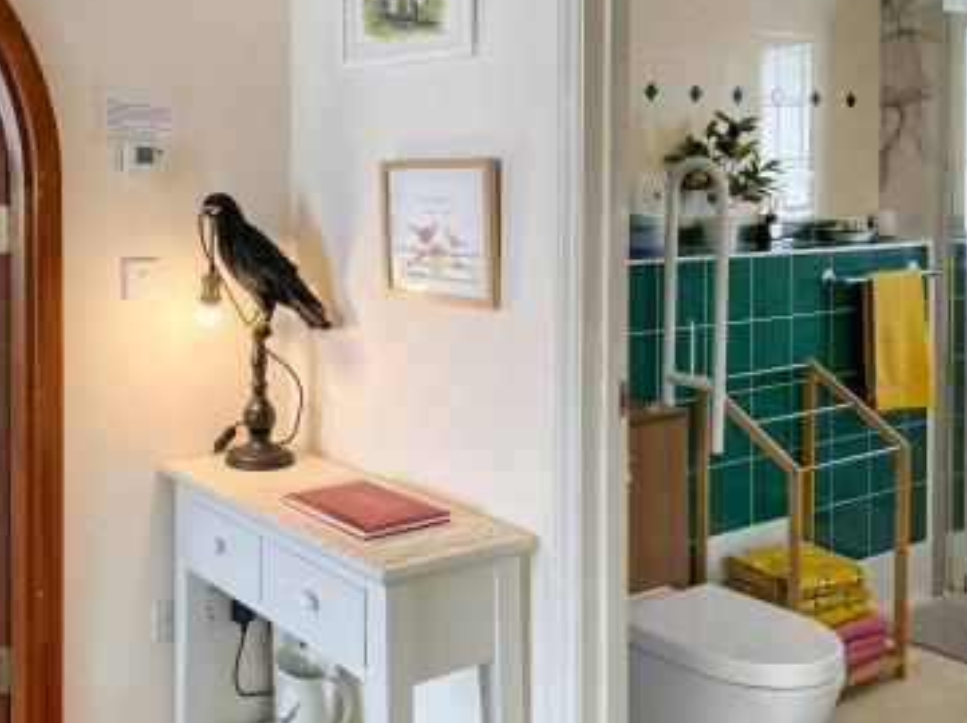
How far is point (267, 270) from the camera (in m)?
2.48
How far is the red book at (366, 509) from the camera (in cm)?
222.3
